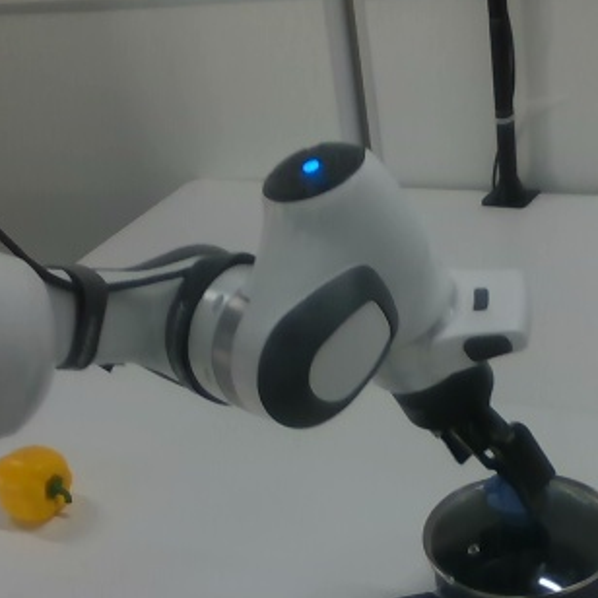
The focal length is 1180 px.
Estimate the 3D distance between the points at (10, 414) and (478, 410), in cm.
38.4
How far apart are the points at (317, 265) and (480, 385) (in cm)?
19.1
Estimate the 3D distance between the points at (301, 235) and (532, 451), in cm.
26.0
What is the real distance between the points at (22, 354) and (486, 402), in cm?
39.3
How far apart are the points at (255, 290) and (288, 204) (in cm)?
5.6
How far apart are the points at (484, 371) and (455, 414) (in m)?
0.04
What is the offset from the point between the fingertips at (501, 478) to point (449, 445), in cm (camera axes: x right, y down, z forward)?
-4.2, -2.7, 1.2
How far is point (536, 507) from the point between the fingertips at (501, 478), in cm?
5.5
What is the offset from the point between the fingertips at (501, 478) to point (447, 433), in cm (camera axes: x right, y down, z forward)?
-4.4, -3.7, 0.6
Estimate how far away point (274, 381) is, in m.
0.72
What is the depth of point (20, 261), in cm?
61.8
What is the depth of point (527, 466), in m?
0.88
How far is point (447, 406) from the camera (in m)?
0.86
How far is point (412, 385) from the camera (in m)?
0.83
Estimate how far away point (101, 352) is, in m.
0.76
